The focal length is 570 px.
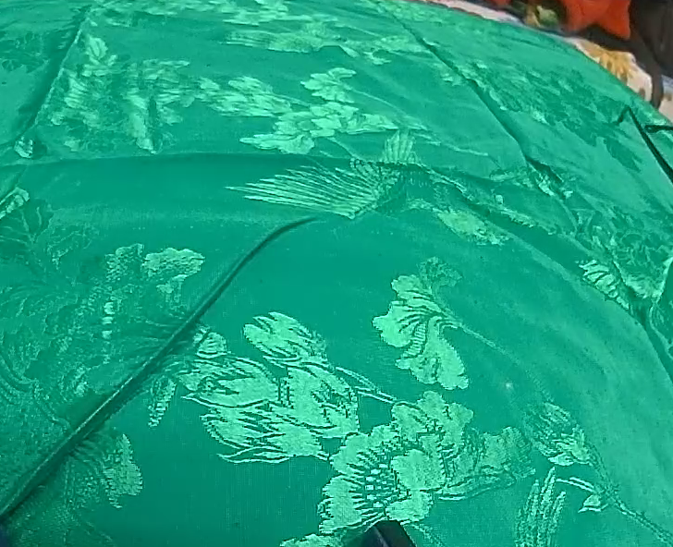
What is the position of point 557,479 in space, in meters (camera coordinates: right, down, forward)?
(0.063, 0.051, 0.141)

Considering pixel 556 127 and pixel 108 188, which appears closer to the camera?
pixel 108 188

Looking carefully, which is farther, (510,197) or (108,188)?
(510,197)

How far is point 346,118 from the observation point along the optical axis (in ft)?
0.891

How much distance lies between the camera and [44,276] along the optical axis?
158 mm

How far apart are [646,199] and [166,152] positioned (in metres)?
0.255

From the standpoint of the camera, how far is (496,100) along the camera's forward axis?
1.112 ft

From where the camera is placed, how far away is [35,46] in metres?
0.309

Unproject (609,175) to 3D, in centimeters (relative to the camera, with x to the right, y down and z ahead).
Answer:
(15.9, -6.1, 30.0)

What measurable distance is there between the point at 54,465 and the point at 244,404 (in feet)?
0.160

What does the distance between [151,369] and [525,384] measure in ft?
0.353

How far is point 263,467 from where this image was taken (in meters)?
0.126

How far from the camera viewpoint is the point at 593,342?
0.185 m

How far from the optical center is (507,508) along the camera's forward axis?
0.431 ft

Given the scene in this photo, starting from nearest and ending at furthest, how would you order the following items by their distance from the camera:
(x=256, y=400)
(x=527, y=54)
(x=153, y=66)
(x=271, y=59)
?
(x=256, y=400) < (x=153, y=66) < (x=271, y=59) < (x=527, y=54)

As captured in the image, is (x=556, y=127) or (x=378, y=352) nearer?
(x=378, y=352)

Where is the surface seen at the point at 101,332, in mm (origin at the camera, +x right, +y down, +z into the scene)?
(-64, 15, 146)

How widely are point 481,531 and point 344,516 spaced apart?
0.035 m

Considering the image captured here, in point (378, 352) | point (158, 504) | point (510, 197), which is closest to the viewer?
point (158, 504)

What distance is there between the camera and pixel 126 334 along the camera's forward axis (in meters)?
0.147

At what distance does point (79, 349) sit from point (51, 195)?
7.8cm

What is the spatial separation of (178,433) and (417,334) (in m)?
0.077

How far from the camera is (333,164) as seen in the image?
0.767 feet
